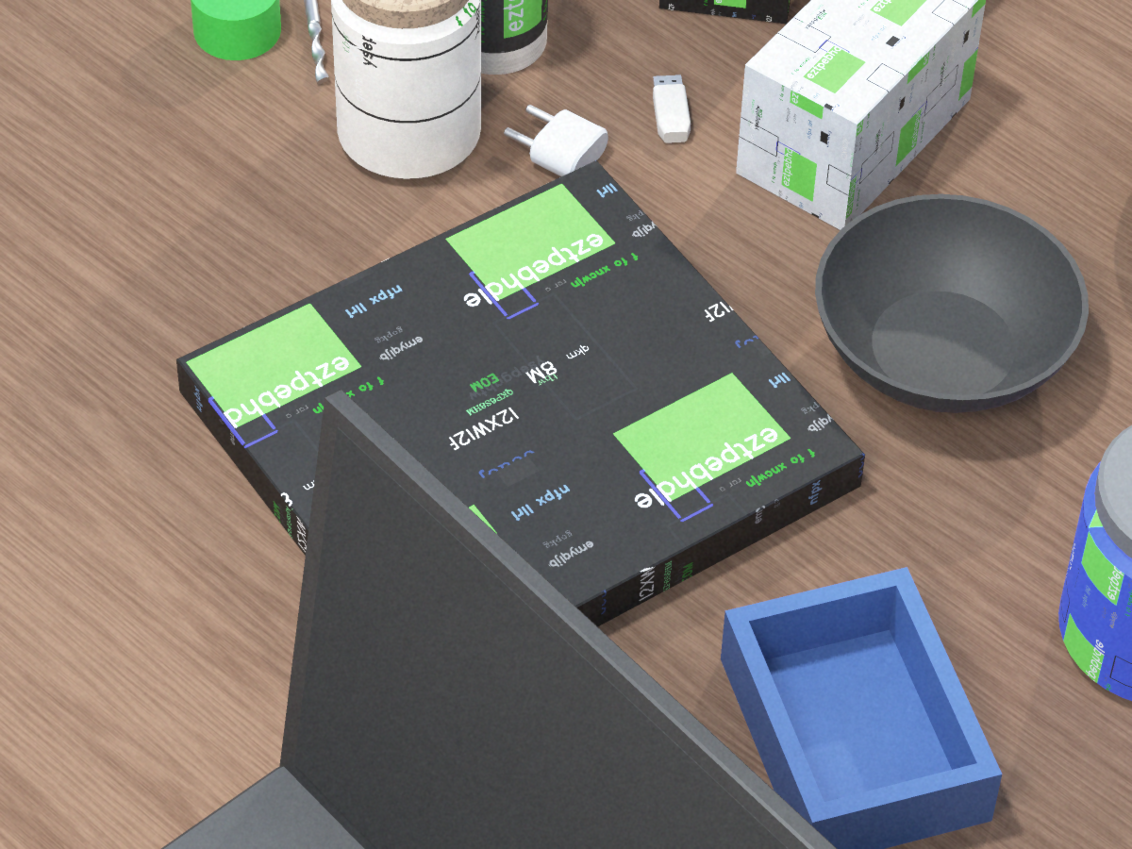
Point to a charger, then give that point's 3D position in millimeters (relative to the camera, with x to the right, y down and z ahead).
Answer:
(562,141), at (-2, -137, 1647)

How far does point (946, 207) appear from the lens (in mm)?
1601

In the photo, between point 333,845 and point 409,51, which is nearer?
point 333,845

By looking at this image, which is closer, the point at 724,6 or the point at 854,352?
the point at 854,352

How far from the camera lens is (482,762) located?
1.296 meters

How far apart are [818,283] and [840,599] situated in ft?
0.579

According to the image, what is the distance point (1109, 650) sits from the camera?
144.6cm

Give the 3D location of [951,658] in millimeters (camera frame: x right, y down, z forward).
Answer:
(168, 102, 1481)

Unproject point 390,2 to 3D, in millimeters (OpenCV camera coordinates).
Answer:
(-81, -194, 1565)

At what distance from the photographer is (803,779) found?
55.03 inches

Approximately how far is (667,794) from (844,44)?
0.520 metres

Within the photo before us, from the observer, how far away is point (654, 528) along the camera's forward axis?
149.2 cm

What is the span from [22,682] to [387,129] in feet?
1.092

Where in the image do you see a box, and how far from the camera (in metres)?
(854, 98), 1.589 metres

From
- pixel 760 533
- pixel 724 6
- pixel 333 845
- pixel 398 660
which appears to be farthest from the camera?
pixel 724 6

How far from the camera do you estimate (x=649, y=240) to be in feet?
5.247

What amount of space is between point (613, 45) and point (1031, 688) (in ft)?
1.407

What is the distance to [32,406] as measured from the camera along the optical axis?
1.560 metres

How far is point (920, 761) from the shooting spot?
1.444 meters
